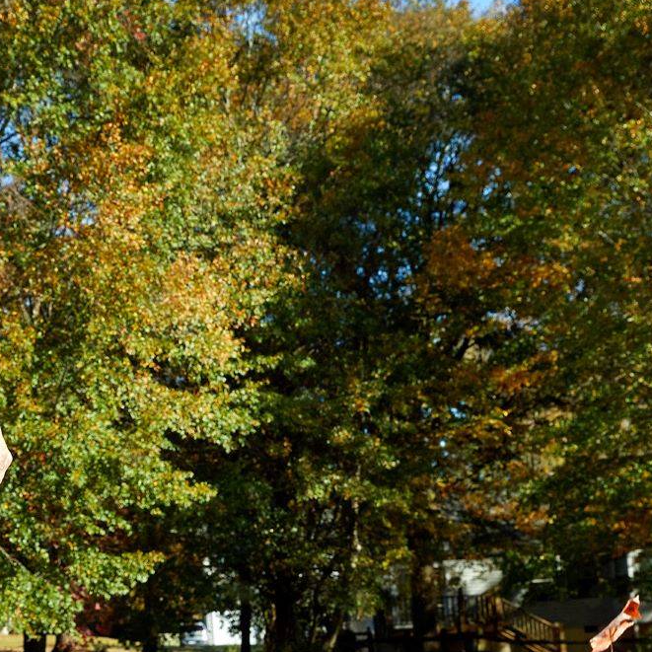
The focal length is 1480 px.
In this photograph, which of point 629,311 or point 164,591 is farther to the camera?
point 164,591

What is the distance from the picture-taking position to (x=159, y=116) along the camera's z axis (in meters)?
21.3

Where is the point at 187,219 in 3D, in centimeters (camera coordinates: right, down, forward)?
(-202, -155, 2176)

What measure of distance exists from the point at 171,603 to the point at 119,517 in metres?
5.46

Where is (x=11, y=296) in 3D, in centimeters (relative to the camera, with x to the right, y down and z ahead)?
(-385, -38, 1796)

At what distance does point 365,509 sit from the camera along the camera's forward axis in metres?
24.7

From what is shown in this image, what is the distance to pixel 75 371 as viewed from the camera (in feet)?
60.0

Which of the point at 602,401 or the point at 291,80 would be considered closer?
the point at 602,401

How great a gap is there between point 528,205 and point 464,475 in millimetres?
5781

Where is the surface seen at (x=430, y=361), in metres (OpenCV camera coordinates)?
(1.77, 0.62, 25.73)

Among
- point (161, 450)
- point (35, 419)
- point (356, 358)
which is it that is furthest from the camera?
point (356, 358)

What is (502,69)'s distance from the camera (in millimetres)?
26376

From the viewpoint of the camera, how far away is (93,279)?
18061mm

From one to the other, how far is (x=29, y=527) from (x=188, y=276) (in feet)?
13.8

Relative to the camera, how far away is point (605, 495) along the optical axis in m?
20.0

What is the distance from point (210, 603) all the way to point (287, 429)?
10.5ft

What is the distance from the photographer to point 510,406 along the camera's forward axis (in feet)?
85.8

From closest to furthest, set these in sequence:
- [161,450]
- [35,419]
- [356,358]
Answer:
[35,419] < [161,450] < [356,358]

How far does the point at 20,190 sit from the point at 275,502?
27.0ft

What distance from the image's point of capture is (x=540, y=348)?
25140 millimetres

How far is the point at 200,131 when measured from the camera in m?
21.8

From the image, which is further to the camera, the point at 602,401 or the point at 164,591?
the point at 164,591

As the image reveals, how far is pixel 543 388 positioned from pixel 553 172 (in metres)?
4.86
